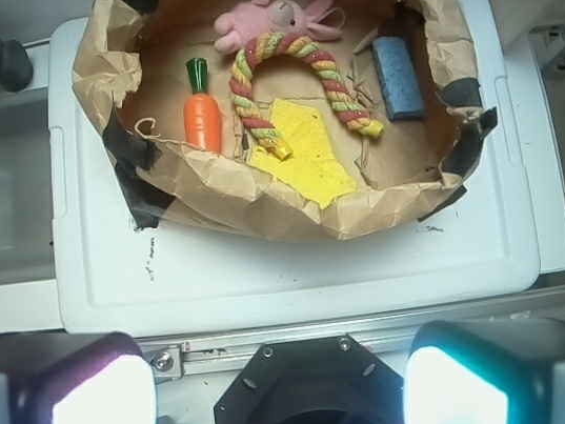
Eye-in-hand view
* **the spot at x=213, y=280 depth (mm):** 286
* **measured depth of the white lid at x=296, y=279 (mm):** 288
